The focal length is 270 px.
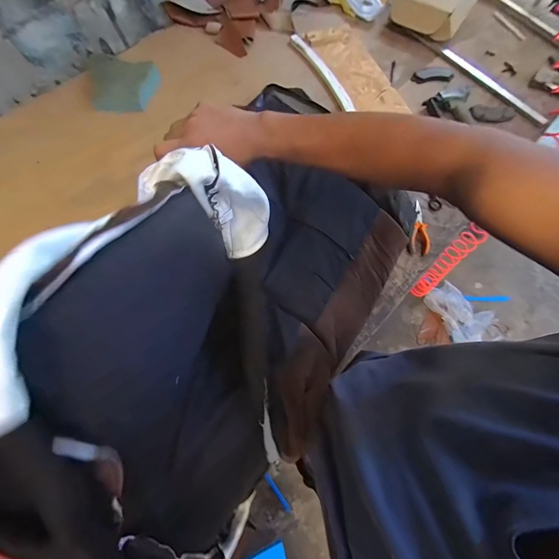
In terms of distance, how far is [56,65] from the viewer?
0.88m

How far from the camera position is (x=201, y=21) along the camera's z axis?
101.0 cm

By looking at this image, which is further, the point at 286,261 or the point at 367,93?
the point at 367,93

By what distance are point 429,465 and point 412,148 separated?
0.950ft

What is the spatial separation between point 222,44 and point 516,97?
1041 mm

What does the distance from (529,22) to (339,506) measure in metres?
1.68

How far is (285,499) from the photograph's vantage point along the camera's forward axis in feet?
4.20

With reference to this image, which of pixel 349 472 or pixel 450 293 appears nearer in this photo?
pixel 349 472

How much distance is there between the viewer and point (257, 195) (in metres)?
0.34

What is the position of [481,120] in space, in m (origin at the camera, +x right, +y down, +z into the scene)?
(0.661, -0.520, 0.891)

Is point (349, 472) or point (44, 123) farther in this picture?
point (44, 123)

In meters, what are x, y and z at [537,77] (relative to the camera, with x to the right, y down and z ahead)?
(0.870, -0.681, 0.918)

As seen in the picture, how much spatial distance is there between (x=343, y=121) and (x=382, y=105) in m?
0.76

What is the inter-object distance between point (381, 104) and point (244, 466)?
3.646 feet

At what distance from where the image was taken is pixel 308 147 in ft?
1.11

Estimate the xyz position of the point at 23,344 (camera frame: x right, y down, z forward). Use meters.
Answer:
(-0.135, 0.034, 0.143)

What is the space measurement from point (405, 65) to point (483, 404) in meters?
1.18

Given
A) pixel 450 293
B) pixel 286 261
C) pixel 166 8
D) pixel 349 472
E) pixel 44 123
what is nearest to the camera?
pixel 349 472

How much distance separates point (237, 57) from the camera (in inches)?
37.54

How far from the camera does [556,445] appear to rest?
0.508ft

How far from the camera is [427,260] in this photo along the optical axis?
0.73 meters

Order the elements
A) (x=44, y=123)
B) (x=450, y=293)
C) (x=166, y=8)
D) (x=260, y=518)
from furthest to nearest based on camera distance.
(x=450, y=293), (x=260, y=518), (x=166, y=8), (x=44, y=123)

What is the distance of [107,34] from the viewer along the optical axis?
923 mm
